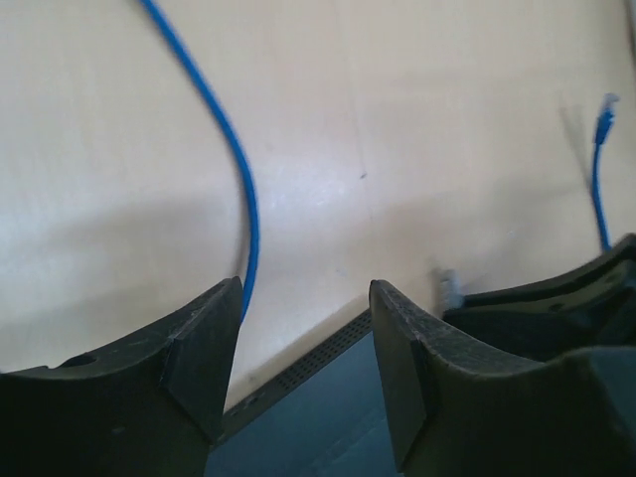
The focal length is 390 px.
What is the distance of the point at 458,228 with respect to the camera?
29.6 centimetres

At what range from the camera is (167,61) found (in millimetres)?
202

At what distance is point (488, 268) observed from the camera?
1.024 feet

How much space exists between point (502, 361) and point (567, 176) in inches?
14.12

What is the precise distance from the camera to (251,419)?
20.0 centimetres

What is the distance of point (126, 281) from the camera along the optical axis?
0.639ft

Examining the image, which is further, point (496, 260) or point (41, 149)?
point (496, 260)

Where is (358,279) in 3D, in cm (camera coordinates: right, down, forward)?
(2.5, 2.3, 25.7)

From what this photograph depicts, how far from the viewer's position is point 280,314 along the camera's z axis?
23.2cm

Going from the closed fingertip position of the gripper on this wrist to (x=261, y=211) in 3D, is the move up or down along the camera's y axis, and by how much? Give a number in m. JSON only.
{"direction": "up", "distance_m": 0.035}

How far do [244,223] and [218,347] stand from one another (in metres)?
0.111

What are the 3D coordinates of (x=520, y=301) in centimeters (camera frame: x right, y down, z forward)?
(12.9, 3.7, 25.0)

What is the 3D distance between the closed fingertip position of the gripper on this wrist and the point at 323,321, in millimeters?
102

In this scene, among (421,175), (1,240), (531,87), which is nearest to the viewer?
(1,240)

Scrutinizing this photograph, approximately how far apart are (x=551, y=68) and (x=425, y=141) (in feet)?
0.553

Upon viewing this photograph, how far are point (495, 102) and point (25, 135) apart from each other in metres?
0.316

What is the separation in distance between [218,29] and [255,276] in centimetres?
14.0

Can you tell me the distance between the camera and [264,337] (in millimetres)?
228

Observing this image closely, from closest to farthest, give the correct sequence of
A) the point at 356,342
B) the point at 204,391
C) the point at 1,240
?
the point at 204,391
the point at 1,240
the point at 356,342

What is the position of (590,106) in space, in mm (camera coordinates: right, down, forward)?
(263, -134, 374)

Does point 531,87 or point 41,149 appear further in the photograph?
point 531,87

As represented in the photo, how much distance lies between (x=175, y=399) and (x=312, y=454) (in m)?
0.155

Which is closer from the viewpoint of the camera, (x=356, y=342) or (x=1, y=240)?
(x=1, y=240)

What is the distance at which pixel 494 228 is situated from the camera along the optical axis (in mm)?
314

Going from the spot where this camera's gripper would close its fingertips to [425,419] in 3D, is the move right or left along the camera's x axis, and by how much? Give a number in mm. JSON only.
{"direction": "right", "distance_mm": 26}

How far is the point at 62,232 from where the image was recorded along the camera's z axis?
182 mm

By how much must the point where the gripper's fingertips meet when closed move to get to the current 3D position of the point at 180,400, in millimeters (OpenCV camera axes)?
(-26, 20, -61)
